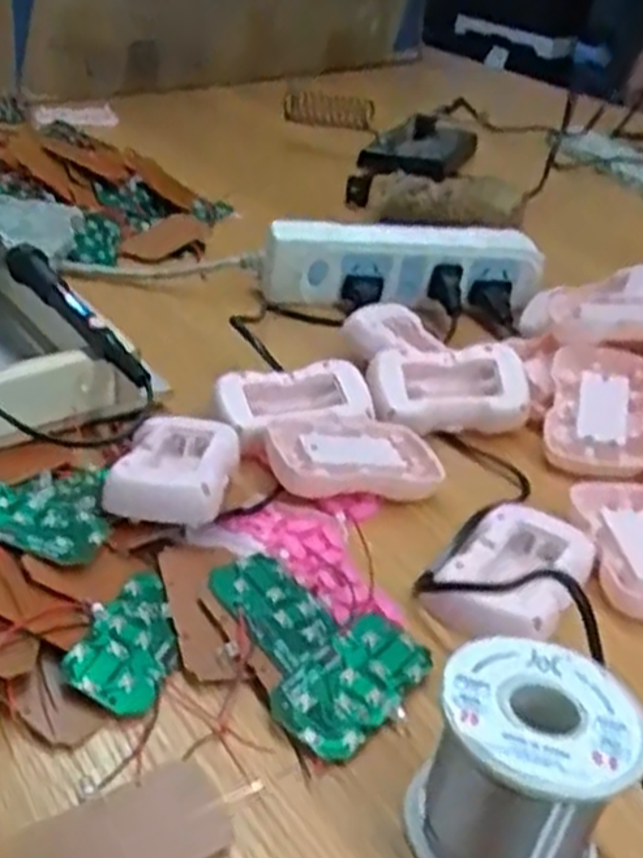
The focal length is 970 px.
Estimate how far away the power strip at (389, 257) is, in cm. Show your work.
Edges: (262, 259), (542, 275)
Real size ≈ 19.5 cm
Size in pixels = sqrt((542 - 262)^2 + (275 - 259)^2) = 280 px
Distance from the camera = focal length * real size / size in pixels = 970 * 19.5 / 280 = 67.6 cm
